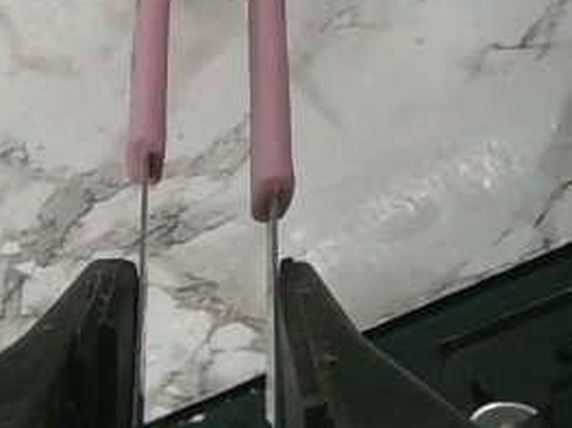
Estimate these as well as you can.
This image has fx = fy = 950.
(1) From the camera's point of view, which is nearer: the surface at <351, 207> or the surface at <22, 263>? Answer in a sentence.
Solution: Checking the surface at <351, 207> against the surface at <22, 263>, the one with less depth is the surface at <351, 207>.
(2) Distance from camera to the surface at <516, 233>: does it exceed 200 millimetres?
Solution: Yep.
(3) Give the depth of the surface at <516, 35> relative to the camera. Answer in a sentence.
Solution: The depth at the surface at <516, 35> is 271 millimetres.
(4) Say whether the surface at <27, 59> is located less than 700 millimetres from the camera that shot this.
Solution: Yep.
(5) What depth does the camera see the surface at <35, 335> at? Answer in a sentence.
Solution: The surface at <35, 335> is at a depth of 110 millimetres.
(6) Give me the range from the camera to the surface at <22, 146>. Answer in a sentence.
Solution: The camera's distance to the surface at <22, 146> comes out to 334 millimetres.
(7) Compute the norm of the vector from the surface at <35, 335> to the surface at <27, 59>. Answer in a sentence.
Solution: The distance from the surface at <35, 335> to the surface at <27, 59> is 230 millimetres.
